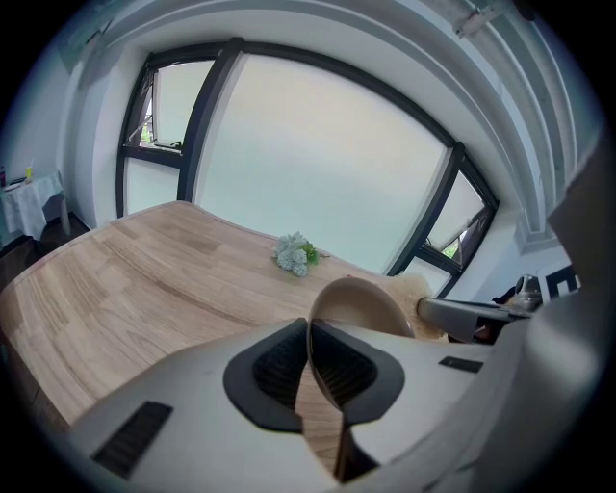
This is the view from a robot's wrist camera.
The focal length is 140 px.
Camera distance of pixel 330,230? Answer: roughly 0.961 m
I wonder if pixel 341,242 is further away from the camera than pixel 237,316. (yes/no) Answer: yes
How far apart, point to point, are pixel 243,191 and pixel 341,242? Answer: roughly 0.726 m
How far off is pixel 237,316 from pixel 315,141? Answer: roughly 0.894 m
Work out how far pixel 330,230 is from pixel 412,126. Answer: roughly 0.914 m
Pixel 440,282 — depth? Answer: roughly 1.215 m
